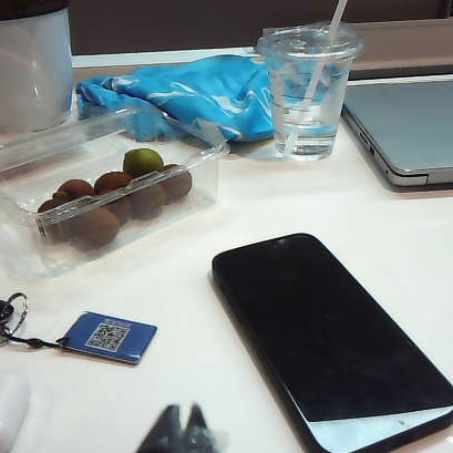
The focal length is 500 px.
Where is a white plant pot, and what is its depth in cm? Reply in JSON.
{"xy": [14, 62], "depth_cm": 51.6}
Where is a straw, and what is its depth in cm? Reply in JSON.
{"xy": [309, 91], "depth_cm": 44.7}
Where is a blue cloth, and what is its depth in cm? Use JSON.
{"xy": [188, 96], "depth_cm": 54.0}
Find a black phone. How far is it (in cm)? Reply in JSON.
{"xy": [327, 339], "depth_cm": 28.3}
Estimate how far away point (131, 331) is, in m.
0.30
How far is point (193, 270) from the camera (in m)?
0.35
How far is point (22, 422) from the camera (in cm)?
25.5
